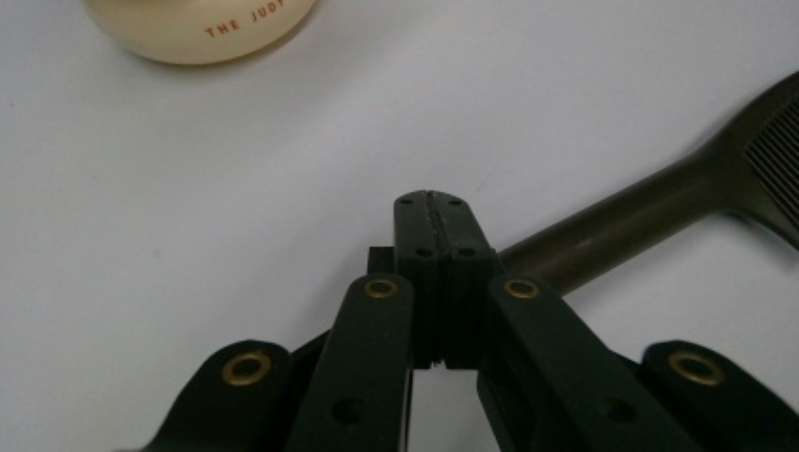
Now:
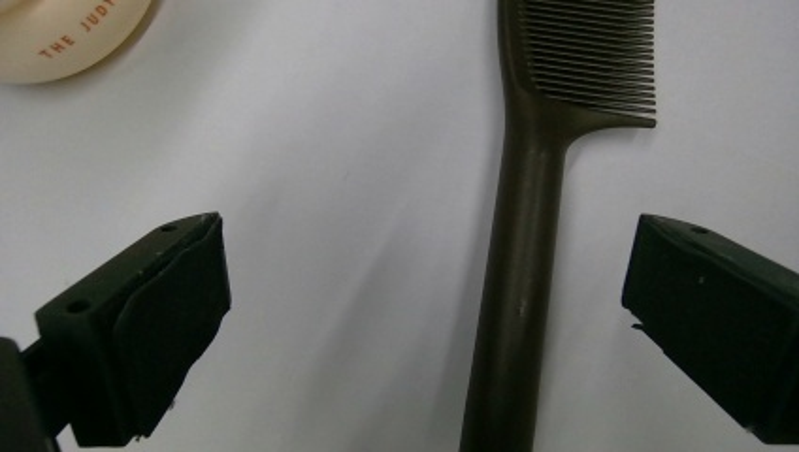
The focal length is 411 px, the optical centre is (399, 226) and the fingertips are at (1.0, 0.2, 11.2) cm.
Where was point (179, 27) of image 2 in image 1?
[326, 39]
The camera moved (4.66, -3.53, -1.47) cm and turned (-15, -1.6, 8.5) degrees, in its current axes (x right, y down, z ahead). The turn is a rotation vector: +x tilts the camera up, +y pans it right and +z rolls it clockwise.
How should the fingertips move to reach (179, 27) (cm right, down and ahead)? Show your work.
Same point in image 1: (326, 39)
Lens distortion: small
Corrected for the turn = (326, 39) rotated by (15, 1.6, -8.5) degrees = (286, -95)
Parallax in y = -95 − 27 = -122 px
Pixels from centre = -95 − 226 = -321 px
Depth = (focal length × move down − pixels from centre × move ahead) / parallax = (411 × (-3.53) − (-321) × (-1.47)) / (-122) = (-1450.83 − 471.87) / (-122) = -1922.7 / (-122) = 15.8 cm
Right of the camera = (x − centre x) × depth / focal length = (179 − 399) × 15.8 / 411 = -8.5 cm
Down from the camera = (y − centre y) × depth / focal length = (27 − 226) × 15.8 / 411 = -7.7 cm
Offset = (right, down, depth) − fingertips = (-8.5, -7.7, 15.8) − (1.0, 0.2, 11.2) = (-9.5, -7.9, 4.6) cm
Between the fingers? no
